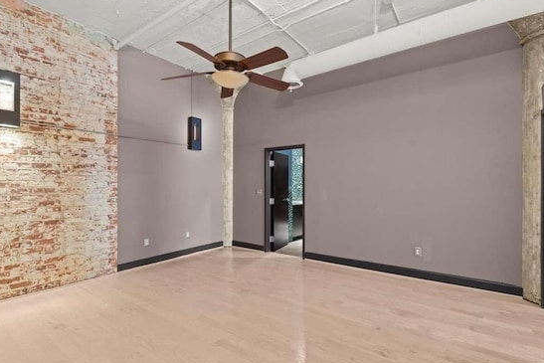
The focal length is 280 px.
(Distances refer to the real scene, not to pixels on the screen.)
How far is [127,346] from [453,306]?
3484 mm

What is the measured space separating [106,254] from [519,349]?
530 cm

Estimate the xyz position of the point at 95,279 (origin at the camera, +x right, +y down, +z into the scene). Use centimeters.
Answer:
(-271, 152, 426)

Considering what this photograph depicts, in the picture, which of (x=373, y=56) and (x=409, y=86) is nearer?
(x=373, y=56)

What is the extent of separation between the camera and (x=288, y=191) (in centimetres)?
701

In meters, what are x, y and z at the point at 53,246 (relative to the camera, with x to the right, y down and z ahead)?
(-3.08, 0.92, 3.91)

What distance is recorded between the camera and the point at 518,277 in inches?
137

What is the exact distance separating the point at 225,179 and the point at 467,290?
15.9 ft

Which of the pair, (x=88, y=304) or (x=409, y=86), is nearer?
(x=88, y=304)

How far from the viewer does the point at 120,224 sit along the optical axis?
4729mm

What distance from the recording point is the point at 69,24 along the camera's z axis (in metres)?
4.14

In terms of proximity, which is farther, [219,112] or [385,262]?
[219,112]

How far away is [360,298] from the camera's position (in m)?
3.44

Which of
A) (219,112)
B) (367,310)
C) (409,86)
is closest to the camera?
(367,310)

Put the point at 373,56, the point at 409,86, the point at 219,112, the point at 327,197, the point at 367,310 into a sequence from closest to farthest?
the point at 367,310, the point at 373,56, the point at 409,86, the point at 327,197, the point at 219,112

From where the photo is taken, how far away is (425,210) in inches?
164

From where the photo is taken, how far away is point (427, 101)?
163 inches

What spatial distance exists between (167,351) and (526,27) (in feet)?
16.8

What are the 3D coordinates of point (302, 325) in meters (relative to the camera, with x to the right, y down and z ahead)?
(0.32, 1.47, 2.77)

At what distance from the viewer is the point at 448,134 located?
3.99 meters

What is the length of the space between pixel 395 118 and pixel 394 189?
1.13 m

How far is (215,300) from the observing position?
340 cm

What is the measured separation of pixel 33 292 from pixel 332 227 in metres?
4.58
